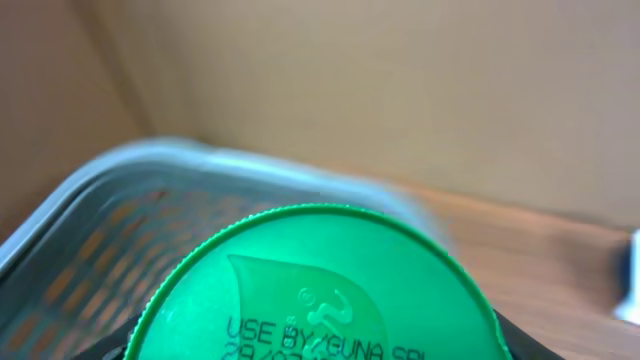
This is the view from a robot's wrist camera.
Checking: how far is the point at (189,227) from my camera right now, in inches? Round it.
13 in from the camera.

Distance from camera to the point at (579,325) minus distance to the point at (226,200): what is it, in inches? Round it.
Roughly 7 in farther from the camera.

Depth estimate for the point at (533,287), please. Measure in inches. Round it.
It's 19 in away.

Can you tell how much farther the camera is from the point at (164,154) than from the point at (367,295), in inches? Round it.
8 in more distance.

